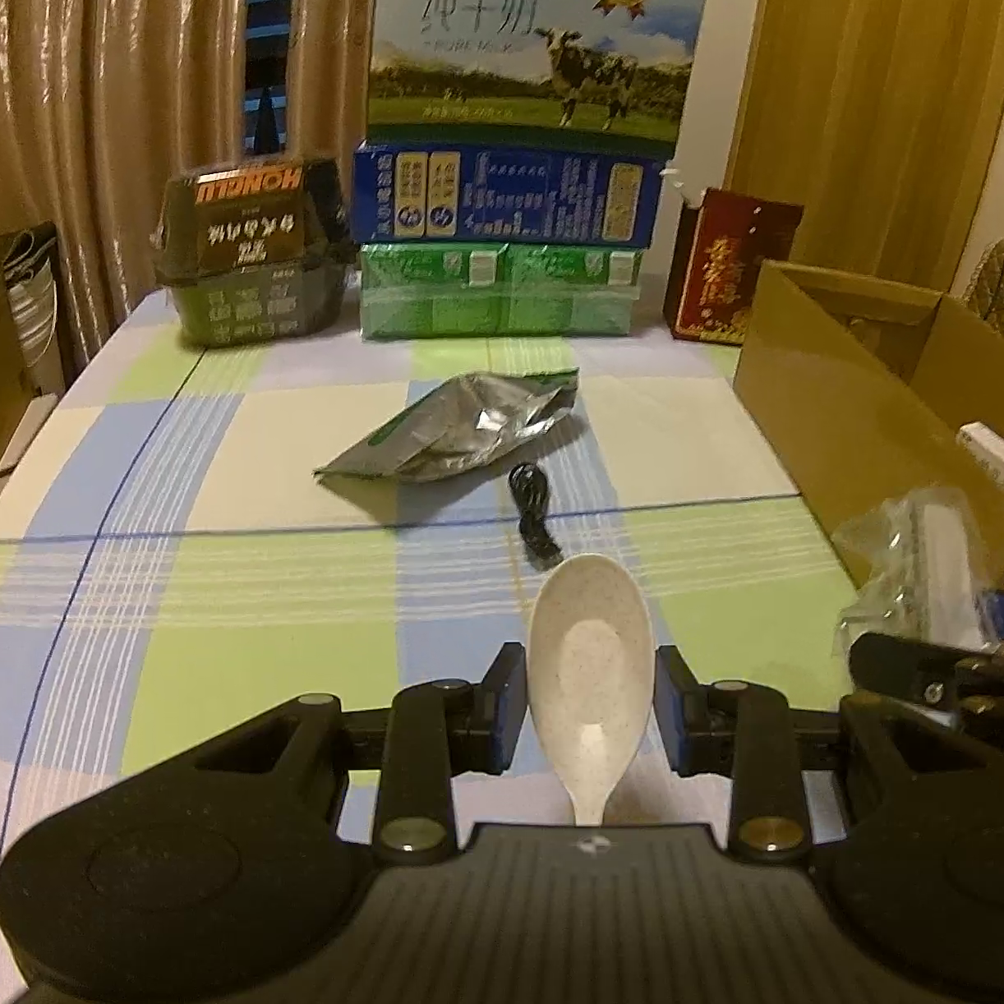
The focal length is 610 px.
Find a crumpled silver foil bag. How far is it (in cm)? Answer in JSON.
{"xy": [466, 431], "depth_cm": 39.1}
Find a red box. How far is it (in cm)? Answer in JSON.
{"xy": [729, 267], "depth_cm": 54.5}
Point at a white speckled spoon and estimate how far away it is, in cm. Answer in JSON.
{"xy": [591, 645], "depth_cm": 15.7}
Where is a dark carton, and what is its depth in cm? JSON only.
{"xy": [252, 251], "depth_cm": 43.9}
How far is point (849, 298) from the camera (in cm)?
48.8
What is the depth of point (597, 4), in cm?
36.9
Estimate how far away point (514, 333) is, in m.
0.567
